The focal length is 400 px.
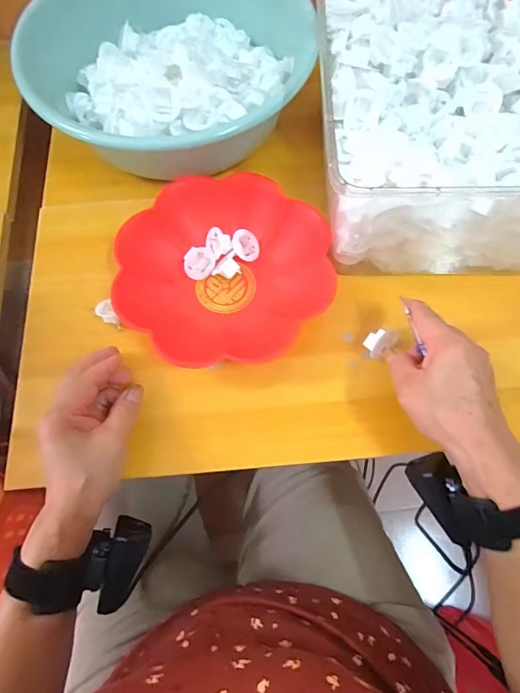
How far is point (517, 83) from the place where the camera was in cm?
39.3

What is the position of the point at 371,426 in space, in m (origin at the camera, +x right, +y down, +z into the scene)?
(0.099, 0.071, 0.353)

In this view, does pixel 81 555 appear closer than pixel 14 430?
Yes

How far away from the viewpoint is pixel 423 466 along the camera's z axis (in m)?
0.329

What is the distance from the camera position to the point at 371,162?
328mm

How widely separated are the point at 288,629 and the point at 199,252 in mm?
335

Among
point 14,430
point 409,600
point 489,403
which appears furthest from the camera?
point 409,600

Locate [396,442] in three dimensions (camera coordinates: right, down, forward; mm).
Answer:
(119, 84, 346)

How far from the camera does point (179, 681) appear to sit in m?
0.205

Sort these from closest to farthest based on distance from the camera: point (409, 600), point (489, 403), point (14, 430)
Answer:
point (489, 403), point (14, 430), point (409, 600)

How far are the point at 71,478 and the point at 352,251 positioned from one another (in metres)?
0.294

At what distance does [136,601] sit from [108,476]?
0.174 meters

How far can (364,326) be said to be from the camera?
38.6cm

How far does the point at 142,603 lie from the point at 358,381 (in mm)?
302

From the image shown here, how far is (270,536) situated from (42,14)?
57.9 centimetres

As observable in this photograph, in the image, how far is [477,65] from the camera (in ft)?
1.276

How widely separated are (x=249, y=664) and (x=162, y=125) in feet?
1.369

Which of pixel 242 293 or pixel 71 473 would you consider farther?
pixel 242 293

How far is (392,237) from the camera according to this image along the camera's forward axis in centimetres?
34.0

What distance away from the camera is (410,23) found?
0.373m

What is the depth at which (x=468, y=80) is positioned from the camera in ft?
1.306

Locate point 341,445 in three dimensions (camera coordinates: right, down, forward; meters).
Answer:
(0.072, 0.088, 0.350)
